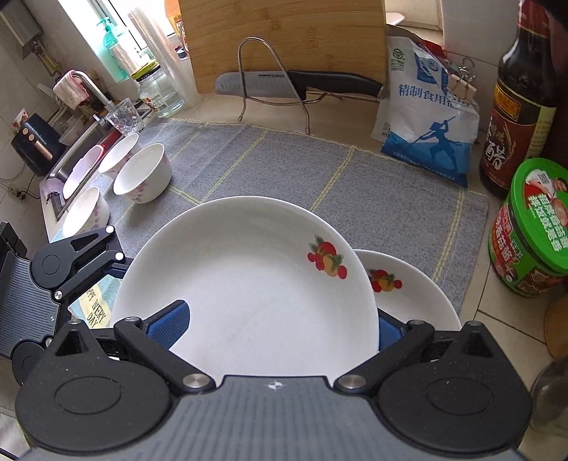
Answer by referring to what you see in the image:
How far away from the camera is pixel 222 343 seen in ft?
0.504

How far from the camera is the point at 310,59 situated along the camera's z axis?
285 millimetres

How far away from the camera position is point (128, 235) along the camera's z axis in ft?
1.235

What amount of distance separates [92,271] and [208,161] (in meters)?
0.273

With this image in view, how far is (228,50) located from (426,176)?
0.350m

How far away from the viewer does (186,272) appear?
0.176m

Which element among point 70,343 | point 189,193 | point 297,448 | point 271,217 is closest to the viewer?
point 297,448

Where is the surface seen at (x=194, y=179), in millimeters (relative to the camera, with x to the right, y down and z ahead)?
(-121, -97, 383)

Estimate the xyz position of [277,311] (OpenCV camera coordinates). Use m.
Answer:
(0.002, 0.040, 0.153)

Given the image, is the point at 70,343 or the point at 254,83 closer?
the point at 70,343

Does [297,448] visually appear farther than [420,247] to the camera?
No

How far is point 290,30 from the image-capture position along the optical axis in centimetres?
26.7

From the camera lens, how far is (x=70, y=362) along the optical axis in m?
0.050

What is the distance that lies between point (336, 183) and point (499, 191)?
19.2cm

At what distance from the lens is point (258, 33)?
293 millimetres

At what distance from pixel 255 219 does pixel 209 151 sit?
297 mm

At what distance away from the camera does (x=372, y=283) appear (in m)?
0.199

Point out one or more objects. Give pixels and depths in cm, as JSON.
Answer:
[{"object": "grey cloth", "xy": [319, 170], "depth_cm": 30.8}, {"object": "white plate", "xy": [248, 284], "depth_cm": 16.5}]
